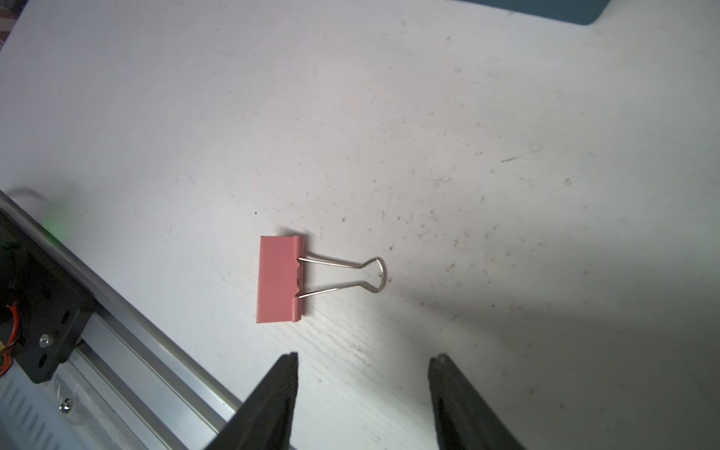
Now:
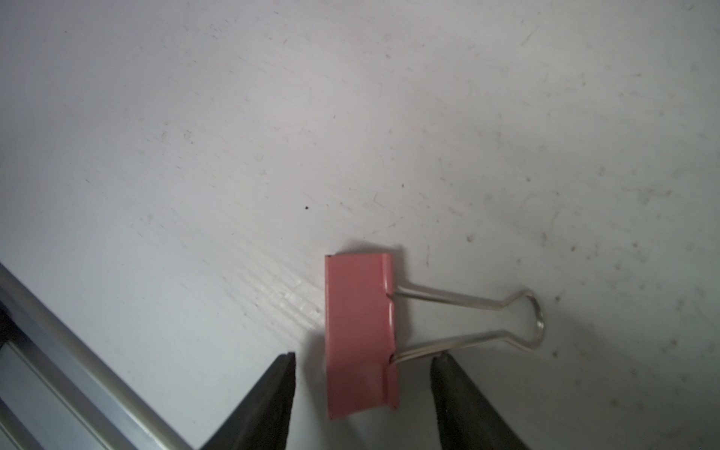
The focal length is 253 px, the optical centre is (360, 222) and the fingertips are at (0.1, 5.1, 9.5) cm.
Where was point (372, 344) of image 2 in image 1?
[285, 286]
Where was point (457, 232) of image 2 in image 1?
[337, 216]
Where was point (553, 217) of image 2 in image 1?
[388, 201]
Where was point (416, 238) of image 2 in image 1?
[315, 223]
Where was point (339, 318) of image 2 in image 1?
[267, 272]
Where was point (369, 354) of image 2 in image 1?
[283, 292]
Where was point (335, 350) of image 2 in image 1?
[264, 289]
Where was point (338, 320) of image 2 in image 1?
[266, 272]
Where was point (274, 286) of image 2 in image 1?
[239, 261]
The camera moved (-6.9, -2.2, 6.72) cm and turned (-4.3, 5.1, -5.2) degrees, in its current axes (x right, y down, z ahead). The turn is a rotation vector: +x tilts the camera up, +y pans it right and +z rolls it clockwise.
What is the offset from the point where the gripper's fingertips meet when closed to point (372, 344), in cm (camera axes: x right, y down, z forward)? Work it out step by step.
Match in image 1: (285, 286)
Lens distortion: small
Corrected for the turn = (285, 286) rotated by (4.3, -5.1, 5.2) degrees = (256, 260)
Shift in x = 256 − 372 = -116 px
Pixels from centre = 256 − 360 = -104 px
Depth = (focal length × move right − pixels from centre × move ahead) / shift = (253 × (-6.9) − (-104) × 6.72) / (-116) = (-1745.7 − (-698.88)) / (-116) = -1046.82 / (-116) = 9.0 cm
Right of the camera ≈ 0.4 cm
Down from the camera ≈ 4.1 cm
Offset = (right, down, depth) − fingertips = (0.4, 4.1, 9.0) − (0.1, 5.1, 9.5) = (0.3, -1.0, -0.5) cm
If I closed now, would that point be between the fingertips? maybe
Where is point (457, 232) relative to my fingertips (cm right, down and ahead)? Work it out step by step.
Match in image 1: (337, 216)
Lens distortion: small
Corrected for the turn = (337, 216) rotated by (4.3, -5.1, 5.2) degrees = (315, 194)
Shift in x = 315 − 457 = -142 px
Pixels from centre = 315 − 360 = -45 px
Depth = (focal length × move right − pixels from centre × move ahead) / shift = (253 × (-6.9) − (-45) × 6.72) / (-142) = (-1745.7 − (-302.4)) / (-142) = -1443.3 / (-142) = 10.2 cm
Right of the camera = (x − centre x) × depth / focal length = (457 − 360) × 10.2 / 253 = 3.9 cm
Down from the camera = (y − centre y) × depth / focal length = (232 − 222) × 10.2 / 253 = 0.4 cm
Offset = (right, down, depth) − fingertips = (3.9, 0.4, 10.2) − (0.1, 5.1, 9.5) = (3.8, -4.7, 0.7) cm
If I closed now, would that point be between the fingertips? no
